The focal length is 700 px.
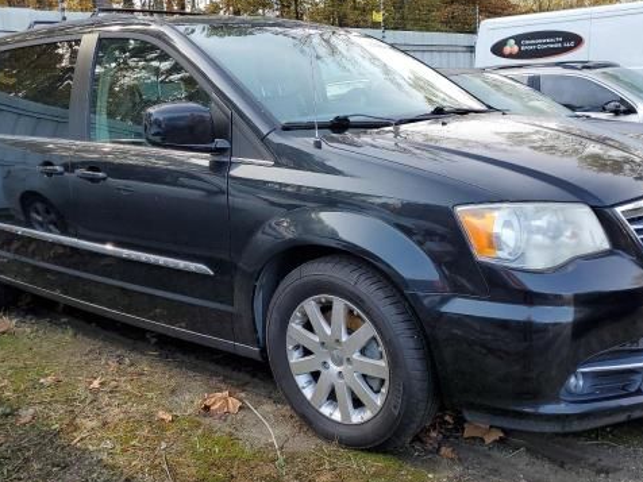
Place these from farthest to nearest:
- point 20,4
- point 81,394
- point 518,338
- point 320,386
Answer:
point 20,4
point 81,394
point 320,386
point 518,338

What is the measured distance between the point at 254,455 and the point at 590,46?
952 cm

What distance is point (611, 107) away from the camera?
6551 millimetres

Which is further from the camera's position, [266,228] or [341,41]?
[341,41]

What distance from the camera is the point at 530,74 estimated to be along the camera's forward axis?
24.8 ft

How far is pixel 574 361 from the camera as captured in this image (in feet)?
7.81

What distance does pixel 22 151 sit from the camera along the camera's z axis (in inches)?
155

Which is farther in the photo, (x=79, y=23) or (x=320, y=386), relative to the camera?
(x=79, y=23)

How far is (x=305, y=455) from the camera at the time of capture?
281cm

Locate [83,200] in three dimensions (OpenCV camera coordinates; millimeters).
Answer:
(-1213, -207, 3557)

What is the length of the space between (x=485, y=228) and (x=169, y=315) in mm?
1671

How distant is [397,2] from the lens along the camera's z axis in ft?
74.7

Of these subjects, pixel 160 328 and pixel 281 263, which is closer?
pixel 281 263

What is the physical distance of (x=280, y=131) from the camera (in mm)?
2936

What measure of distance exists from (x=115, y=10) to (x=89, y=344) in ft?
6.57

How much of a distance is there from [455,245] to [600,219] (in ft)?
1.69

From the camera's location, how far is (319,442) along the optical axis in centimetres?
291

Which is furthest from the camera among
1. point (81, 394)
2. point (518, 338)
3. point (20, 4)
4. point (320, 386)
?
point (20, 4)

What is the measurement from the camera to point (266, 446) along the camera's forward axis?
291cm

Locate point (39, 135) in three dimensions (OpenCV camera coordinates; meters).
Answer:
(-1.56, -0.58, 3.86)

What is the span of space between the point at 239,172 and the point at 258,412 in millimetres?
1090

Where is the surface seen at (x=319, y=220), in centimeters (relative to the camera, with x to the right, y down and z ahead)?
(-1, -8, 269)

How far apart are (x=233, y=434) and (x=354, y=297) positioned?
89 centimetres
